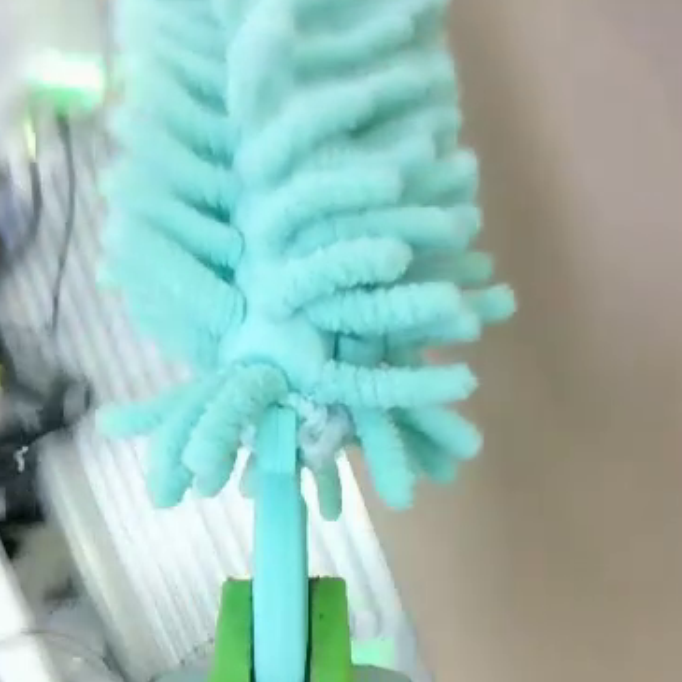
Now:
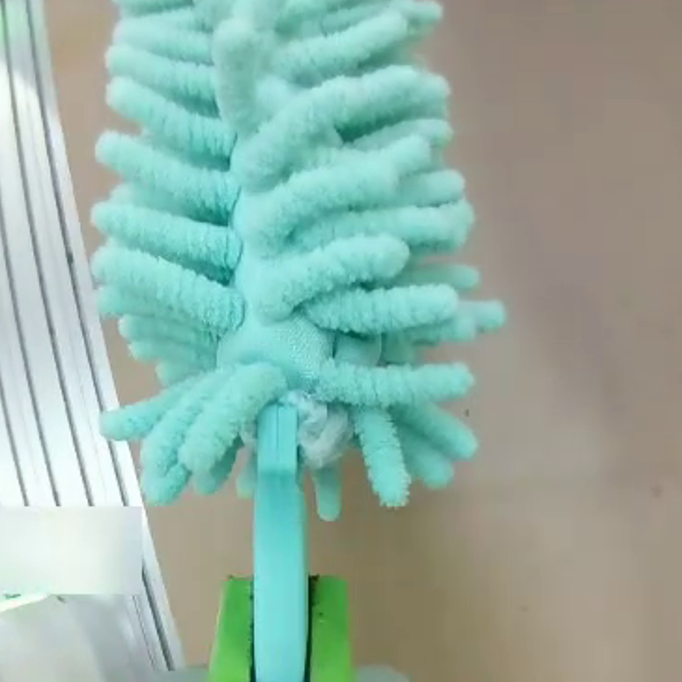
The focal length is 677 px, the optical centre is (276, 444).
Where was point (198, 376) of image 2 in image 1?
moved
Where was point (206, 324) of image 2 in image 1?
moved
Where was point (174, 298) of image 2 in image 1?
moved
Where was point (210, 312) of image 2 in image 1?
moved
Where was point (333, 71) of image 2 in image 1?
moved
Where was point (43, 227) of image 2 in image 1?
hidden
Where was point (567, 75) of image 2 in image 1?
out of view
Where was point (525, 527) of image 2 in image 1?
out of view
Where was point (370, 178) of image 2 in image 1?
moved
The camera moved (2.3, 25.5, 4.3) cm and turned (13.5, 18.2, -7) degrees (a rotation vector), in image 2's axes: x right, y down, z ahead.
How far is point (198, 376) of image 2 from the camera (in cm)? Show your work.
Same point in image 1: it moved, so can't triangulate
Estimated depth ≈ 13.6 cm
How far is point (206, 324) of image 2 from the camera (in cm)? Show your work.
Same point in image 1: it moved, so can't triangulate
Estimated depth ≈ 12.7 cm
